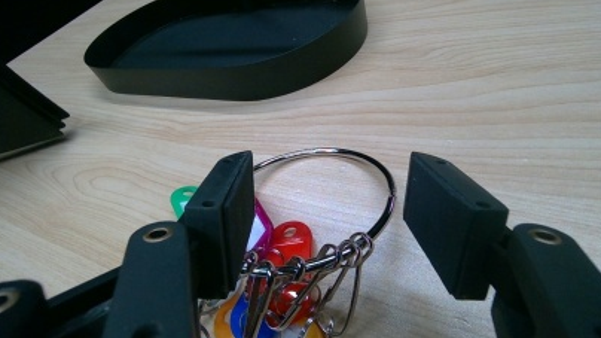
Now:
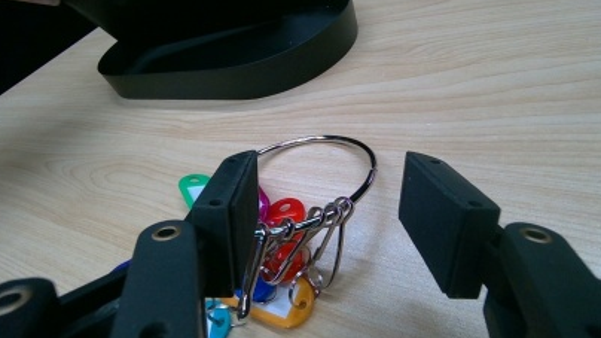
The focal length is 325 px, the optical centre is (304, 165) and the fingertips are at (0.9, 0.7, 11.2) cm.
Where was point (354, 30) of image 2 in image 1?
[364, 28]
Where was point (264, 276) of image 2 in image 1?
[268, 321]
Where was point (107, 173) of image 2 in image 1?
[92, 178]
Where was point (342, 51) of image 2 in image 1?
[352, 51]
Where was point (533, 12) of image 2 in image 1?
[561, 17]
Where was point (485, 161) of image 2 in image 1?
[515, 189]
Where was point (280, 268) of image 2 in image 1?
[287, 313]
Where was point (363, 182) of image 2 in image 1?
[382, 212]
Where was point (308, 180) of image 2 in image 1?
[316, 200]
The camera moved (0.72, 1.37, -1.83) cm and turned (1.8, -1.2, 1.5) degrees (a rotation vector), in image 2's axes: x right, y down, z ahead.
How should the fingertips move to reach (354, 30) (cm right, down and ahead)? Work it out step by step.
In image 1: (364, 28)
Lens distortion: small
Without the rotation = (364, 28) rotated by (-1.8, 1.2, -1.5) degrees = (367, 38)
Shift in x = 367 - 354 = 13 px
Pixels from centre = 367 - 304 = 63 px
Depth = (focal length * move right - pixels from centre * move ahead) / shift = (325 * 0.72 - 63 * (-1.83)) / 13 = (234 - (-115.29)) / 13 = 349.29 / 13 = 26.9 cm
Right of the camera = (x - centre x) * depth / focal length = (354 - 304) * 26.9 / 325 = 4.1 cm
Down from the camera = (y - centre y) * depth / focal length = (30 - 165) * 26.9 / 325 = -11.2 cm
Offset = (right, down, depth) - fingertips = (4.1, -11.2, 26.9) - (0.9, 0.7, 11.2) = (3.2, -11.9, 15.7) cm
Between the fingers? no
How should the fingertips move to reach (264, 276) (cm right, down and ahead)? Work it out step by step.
In image 1: (268, 321)
Lens distortion: small
Without the rotation = (268, 321) rotated by (-1.8, 1.2, -1.5) degrees = (279, 334)
Shift in y = 334 - 276 = 58 px
Pixels from centre = 334 - 165 = 169 px
Depth = (focal length * move down - pixels from centre * move ahead) / shift = (325 * 1.37 - 169 * (-1.83)) / 58 = (445.25 - (-309.27)) / 58 = 754.52 / 58 = 13.0 cm
Right of the camera = (x - centre x) * depth / focal length = (264 - 304) * 13.0 / 325 = -1.6 cm
Down from the camera = (y - centre y) * depth / focal length = (276 - 165) * 13.0 / 325 = 4.4 cm
Offset = (right, down, depth) - fingertips = (-1.6, 4.4, 13.0) - (0.9, 0.7, 11.2) = (-2.5, 3.7, 1.8) cm
Between the fingers? no
